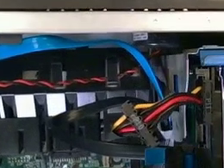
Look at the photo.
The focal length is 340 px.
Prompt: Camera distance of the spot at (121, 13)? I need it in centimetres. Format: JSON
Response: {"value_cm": 17.1}

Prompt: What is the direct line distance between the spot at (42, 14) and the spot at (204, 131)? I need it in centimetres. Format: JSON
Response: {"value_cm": 11.0}

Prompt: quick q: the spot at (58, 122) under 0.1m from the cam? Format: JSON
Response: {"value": false}

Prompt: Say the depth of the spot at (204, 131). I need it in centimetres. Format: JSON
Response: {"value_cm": 19.4}

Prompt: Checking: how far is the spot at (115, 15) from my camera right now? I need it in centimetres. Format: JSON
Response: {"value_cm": 17.1}

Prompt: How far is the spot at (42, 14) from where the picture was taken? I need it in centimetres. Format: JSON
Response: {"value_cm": 17.0}

